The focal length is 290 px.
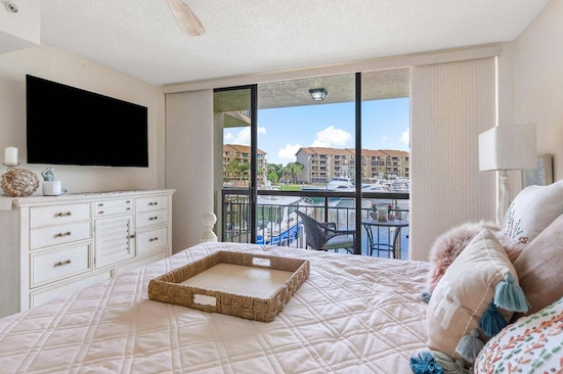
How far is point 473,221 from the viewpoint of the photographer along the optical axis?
2.86 metres

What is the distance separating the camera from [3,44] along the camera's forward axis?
196 centimetres

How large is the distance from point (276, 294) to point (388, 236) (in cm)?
341

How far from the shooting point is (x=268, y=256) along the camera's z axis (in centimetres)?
159

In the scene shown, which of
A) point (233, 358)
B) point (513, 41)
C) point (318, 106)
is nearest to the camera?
point (233, 358)

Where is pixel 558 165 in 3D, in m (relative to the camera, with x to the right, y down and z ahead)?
(1.92, -0.15, 2.03)

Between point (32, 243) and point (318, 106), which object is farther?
point (318, 106)

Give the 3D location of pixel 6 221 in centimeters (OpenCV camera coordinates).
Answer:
(-201, 25, 215)

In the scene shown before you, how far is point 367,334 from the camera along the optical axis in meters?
0.95

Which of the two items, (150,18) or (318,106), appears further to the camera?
(318,106)

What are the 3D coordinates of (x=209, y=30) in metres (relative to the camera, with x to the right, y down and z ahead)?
(-0.61, -1.32, 2.43)

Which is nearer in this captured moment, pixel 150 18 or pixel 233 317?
pixel 233 317

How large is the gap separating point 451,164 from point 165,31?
2.91 meters

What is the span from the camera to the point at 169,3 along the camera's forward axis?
5.46ft

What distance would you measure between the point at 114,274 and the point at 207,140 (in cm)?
186

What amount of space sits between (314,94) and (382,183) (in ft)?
4.60

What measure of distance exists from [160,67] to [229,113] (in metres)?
1.19

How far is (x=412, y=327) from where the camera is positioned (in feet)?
3.23

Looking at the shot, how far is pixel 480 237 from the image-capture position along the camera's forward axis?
1017 millimetres

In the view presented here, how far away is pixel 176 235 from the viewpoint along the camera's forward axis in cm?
399

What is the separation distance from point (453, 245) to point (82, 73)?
359cm

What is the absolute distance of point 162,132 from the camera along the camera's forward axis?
4029 mm

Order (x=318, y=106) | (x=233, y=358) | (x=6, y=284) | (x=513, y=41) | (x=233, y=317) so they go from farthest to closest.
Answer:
(x=318, y=106), (x=513, y=41), (x=6, y=284), (x=233, y=317), (x=233, y=358)
